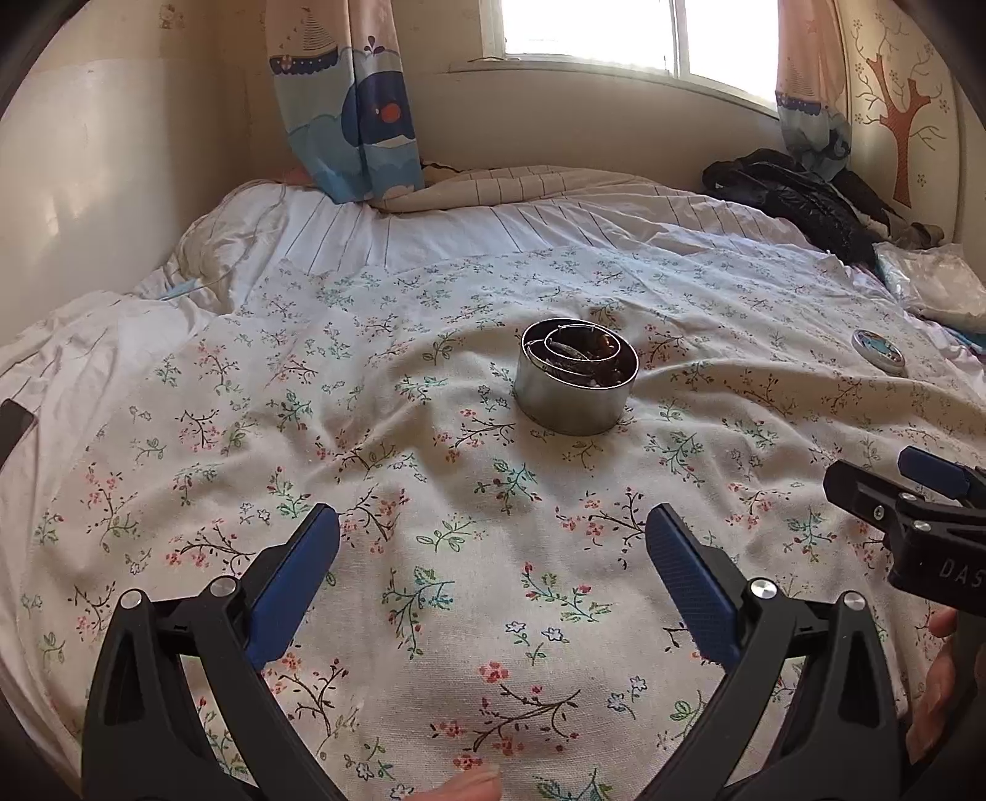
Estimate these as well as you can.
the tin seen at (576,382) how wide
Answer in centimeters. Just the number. 9.1
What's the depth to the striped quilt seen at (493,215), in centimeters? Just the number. 77.2
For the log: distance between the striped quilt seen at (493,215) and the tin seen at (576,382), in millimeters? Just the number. 631
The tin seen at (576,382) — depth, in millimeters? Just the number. 285
